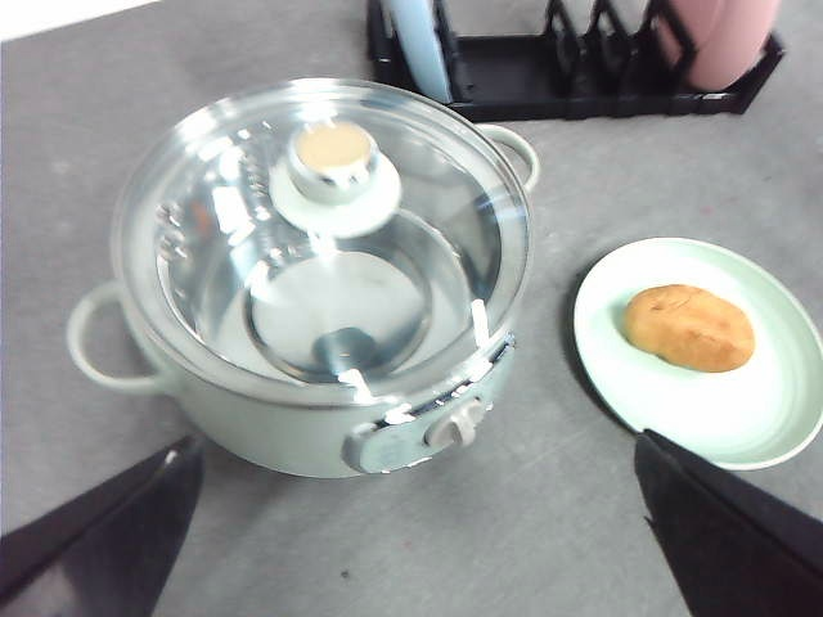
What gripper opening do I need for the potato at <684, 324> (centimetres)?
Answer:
6 centimetres
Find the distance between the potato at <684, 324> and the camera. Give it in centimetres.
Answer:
44 centimetres
